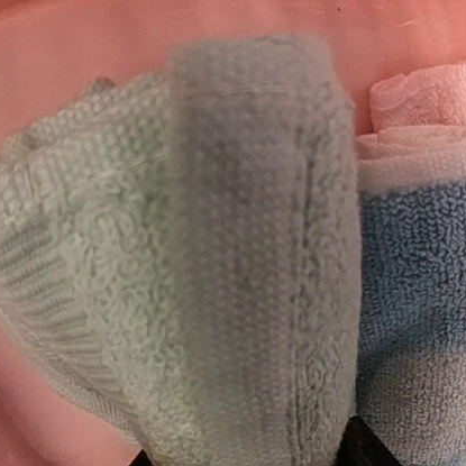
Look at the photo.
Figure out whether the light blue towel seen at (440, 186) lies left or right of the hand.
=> Right, that's it.
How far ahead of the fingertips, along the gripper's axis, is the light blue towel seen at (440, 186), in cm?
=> The light blue towel seen at (440, 186) is 0.7 cm ahead.
